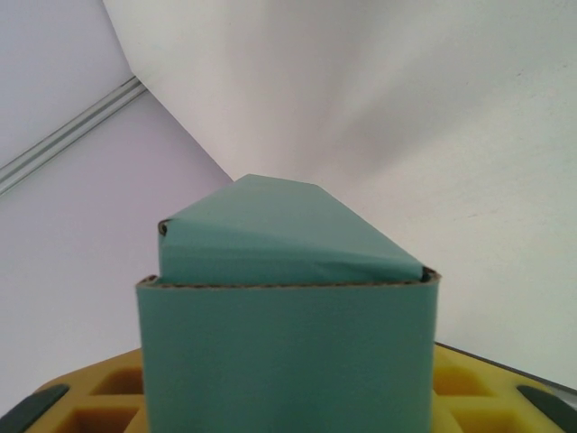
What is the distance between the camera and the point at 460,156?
0.718 ft

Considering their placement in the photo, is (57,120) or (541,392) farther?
(57,120)

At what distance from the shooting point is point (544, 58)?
143mm

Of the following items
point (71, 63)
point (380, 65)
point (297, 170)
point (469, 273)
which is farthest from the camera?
point (71, 63)

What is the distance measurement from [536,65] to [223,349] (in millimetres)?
171

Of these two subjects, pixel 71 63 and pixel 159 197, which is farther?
pixel 159 197

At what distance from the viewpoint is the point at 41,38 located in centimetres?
51.3

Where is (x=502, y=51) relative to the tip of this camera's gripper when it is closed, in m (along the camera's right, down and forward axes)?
(0.093, -0.108, 0.060)

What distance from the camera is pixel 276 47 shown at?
28.7cm

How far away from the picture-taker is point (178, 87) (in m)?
0.600

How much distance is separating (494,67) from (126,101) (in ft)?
2.536

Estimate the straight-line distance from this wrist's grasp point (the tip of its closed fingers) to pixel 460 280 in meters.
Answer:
0.287

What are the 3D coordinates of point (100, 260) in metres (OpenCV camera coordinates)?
(-0.393, 0.092, 0.724)

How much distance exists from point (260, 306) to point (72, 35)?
0.675 m

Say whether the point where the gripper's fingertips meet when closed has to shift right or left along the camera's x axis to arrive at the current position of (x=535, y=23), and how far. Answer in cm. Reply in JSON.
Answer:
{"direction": "right", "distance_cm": 9.5}

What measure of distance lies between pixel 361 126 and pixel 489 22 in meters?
0.131

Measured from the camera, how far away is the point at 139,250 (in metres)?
0.742

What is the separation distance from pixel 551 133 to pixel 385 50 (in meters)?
0.097

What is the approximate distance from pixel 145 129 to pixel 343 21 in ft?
2.205

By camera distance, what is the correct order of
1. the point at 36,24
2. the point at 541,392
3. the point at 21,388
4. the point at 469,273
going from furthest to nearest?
1. the point at 21,388
2. the point at 36,24
3. the point at 469,273
4. the point at 541,392

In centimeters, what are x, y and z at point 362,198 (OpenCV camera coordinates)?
(7.5, -1.8, 36.7)

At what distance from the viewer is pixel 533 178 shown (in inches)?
7.40

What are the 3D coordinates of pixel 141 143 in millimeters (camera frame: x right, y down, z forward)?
(-328, -158, 773)

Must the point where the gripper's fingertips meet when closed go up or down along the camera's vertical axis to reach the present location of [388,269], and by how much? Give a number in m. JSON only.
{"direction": "up", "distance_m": 0.027}

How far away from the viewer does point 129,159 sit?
764 mm

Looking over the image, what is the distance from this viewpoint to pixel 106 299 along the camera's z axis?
71.6 centimetres

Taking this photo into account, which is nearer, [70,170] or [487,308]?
[487,308]
